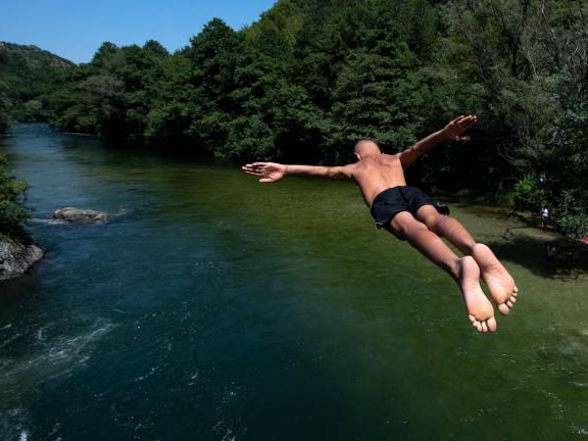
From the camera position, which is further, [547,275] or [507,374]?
[547,275]

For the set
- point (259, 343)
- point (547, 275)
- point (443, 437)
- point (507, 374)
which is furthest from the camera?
point (547, 275)

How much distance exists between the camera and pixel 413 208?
522cm

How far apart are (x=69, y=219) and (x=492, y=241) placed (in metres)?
19.7

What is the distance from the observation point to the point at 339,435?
8.64 m

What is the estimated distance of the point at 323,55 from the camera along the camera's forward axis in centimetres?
4124

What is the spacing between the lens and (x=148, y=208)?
26231mm

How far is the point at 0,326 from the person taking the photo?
13.3 metres

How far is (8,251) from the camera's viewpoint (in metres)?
17.2

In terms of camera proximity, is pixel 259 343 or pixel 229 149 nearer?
pixel 259 343

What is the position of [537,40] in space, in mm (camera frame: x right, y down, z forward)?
(11663, -8637, 21867)

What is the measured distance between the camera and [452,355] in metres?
10.9

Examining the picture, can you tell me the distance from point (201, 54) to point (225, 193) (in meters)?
27.1

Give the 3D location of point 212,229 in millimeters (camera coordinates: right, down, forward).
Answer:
(-3708, 400, 22133)

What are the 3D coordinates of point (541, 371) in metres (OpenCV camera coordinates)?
(5.51, 3.35, 10.15)

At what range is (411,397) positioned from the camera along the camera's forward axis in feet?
31.1

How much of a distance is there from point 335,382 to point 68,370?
5.99 meters

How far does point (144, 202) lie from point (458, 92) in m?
19.6

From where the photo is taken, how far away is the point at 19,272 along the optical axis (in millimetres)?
17009

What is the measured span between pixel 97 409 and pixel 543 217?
806 inches

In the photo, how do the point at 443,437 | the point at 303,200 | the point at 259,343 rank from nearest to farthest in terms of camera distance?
the point at 443,437 → the point at 259,343 → the point at 303,200

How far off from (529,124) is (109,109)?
189 feet

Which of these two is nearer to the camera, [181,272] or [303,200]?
[181,272]
